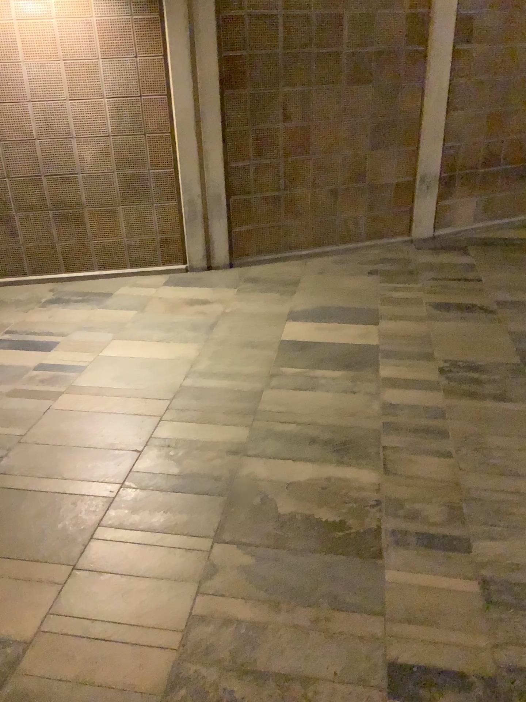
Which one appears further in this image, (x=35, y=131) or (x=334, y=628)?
(x=35, y=131)

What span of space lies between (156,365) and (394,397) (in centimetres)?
135

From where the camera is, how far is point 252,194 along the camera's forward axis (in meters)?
4.68

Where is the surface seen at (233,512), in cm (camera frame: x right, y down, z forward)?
(-11, 65, 223)

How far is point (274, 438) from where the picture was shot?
266 centimetres

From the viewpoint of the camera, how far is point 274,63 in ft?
14.1

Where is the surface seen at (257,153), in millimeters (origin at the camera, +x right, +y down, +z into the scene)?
(-34, -1484, 4543)

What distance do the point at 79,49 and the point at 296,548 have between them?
3611mm

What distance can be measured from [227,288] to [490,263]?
2134mm

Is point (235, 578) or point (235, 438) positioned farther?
point (235, 438)

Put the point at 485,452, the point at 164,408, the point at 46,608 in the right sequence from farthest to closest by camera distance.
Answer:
1. the point at 164,408
2. the point at 485,452
3. the point at 46,608

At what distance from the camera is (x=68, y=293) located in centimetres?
438

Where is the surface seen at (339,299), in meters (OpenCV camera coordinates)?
(0.56, -0.32, 4.15)

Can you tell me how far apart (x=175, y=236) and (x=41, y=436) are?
92.3 inches

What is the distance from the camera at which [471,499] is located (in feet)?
7.38

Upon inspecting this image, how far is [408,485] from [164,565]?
1003 millimetres

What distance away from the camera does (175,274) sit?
15.3ft

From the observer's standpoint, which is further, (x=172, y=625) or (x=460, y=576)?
(x=460, y=576)

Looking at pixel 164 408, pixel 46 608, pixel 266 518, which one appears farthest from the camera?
pixel 164 408

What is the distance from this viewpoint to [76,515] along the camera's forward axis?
2240 mm

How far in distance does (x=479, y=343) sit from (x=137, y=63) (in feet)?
9.79

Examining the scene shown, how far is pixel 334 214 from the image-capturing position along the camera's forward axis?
195 inches

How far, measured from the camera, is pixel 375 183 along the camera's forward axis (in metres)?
4.94
